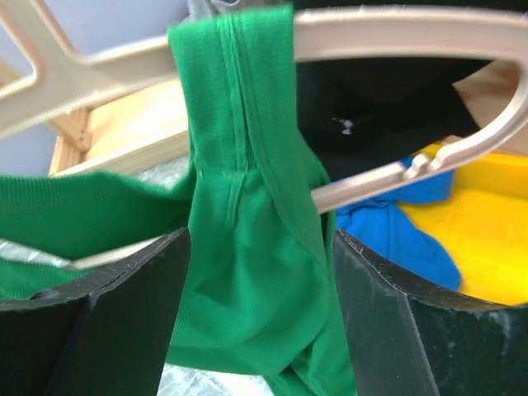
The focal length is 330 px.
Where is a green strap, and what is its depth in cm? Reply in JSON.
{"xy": [247, 205], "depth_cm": 15.7}
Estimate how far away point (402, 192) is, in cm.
38.6
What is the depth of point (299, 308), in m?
0.219
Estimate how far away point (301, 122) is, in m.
0.336
